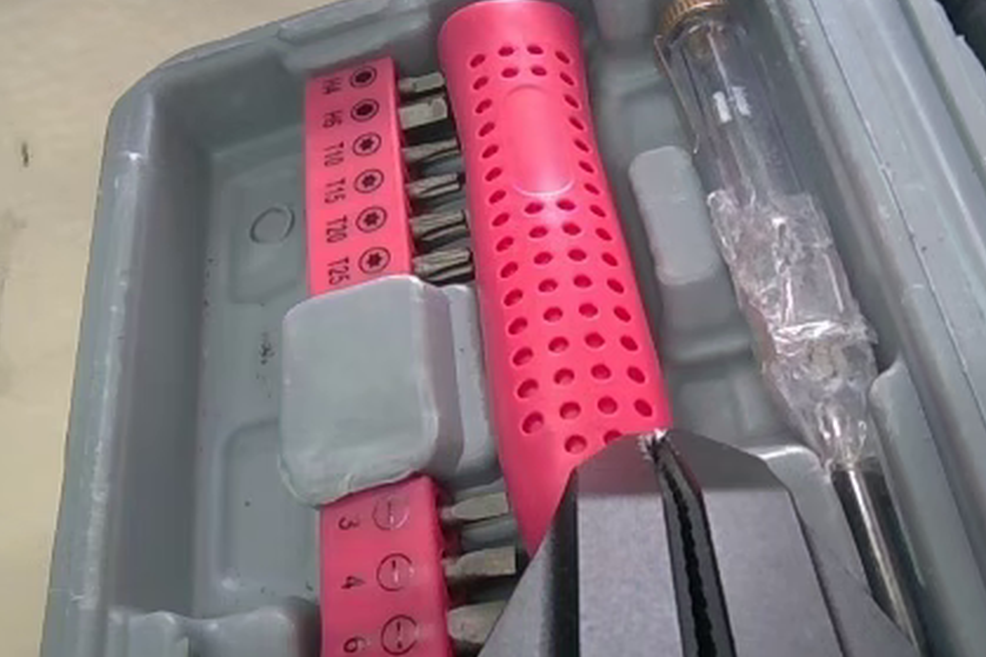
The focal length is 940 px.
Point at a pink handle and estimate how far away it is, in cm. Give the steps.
Pixel: (573, 366)
Opposite edges: (475, 279), (629, 257)
Apparent size = √((629 − 475)² + (279 − 257)²) = 156 px
Physical size ≈ 2.1 cm
Depth = focal length × physical size / apparent size = 940 × 2.1 / 156 = 12.7 cm
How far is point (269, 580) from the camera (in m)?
0.129
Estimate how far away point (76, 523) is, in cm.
12.1
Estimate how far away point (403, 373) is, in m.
0.123
